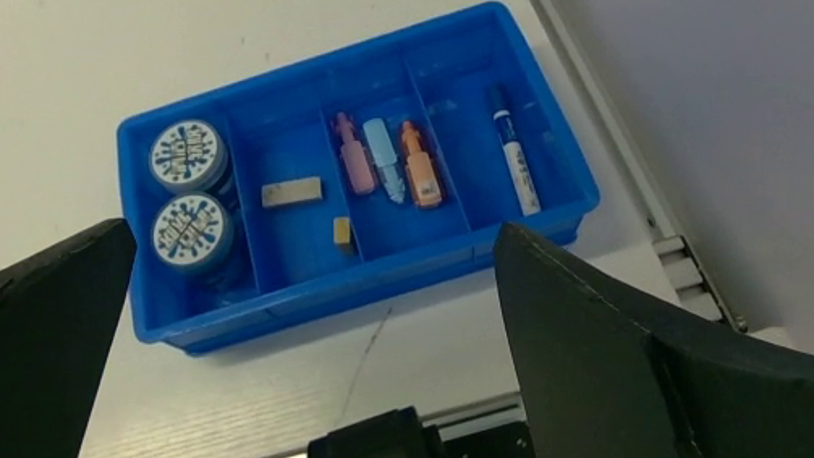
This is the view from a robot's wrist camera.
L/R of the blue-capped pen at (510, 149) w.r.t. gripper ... right
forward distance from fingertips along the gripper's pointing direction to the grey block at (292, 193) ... 10 inches
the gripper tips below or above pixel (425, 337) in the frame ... above
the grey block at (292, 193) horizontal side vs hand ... left
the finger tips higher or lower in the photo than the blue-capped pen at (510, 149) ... lower
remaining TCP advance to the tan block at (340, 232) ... 8 inches
